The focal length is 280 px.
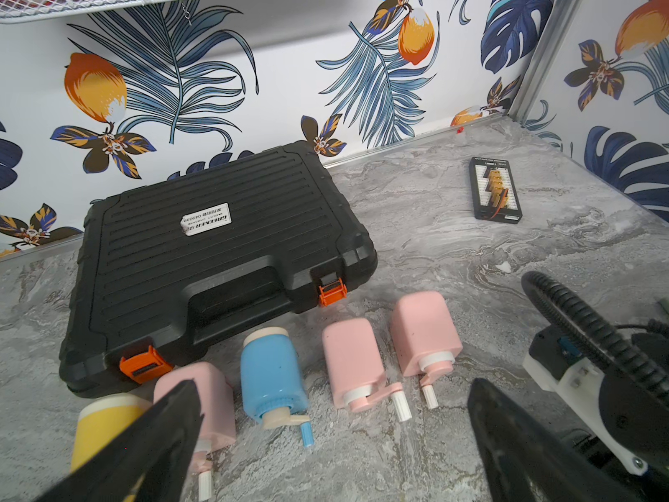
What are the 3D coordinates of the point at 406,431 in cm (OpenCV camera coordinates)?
(7.7, 17.9, 30.8)

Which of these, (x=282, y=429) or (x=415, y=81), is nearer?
(x=282, y=429)

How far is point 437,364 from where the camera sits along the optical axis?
28.0 centimetres

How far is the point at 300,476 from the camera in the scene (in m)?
0.290

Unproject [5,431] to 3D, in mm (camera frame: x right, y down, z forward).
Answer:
(-368, 188, 324)

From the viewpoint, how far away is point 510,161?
561 mm

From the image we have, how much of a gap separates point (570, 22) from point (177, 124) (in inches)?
30.21

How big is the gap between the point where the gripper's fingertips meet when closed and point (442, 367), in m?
0.217

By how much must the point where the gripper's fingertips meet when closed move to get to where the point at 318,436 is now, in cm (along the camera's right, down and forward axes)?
(-1.8, 13.9, 21.0)

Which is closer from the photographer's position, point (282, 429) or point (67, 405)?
point (282, 429)

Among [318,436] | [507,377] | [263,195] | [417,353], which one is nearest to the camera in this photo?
[417,353]

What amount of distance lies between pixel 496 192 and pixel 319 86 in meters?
0.355

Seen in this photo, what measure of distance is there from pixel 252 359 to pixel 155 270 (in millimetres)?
175

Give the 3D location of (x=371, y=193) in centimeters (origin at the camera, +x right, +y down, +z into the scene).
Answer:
(6.9, -10.3, 52.3)

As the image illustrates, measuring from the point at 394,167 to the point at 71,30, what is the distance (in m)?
0.513

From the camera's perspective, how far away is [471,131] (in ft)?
2.063

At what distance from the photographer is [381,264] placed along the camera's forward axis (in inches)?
16.97

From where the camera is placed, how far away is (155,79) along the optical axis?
1.307 feet

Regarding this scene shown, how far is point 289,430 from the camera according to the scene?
312 millimetres

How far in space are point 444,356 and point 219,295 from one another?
0.864 ft

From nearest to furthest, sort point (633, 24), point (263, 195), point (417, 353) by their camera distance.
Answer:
point (417, 353) < point (263, 195) < point (633, 24)

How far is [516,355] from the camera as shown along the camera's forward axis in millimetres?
347

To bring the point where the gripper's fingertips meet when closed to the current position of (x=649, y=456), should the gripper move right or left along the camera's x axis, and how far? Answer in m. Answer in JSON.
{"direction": "right", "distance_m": 0.175}

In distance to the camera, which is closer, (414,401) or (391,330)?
(414,401)

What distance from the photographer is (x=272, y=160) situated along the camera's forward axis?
0.468 meters

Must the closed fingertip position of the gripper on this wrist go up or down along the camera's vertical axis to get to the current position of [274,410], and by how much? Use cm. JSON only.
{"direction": "down", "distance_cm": 8.9}

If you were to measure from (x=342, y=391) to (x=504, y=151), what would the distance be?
22.44 inches
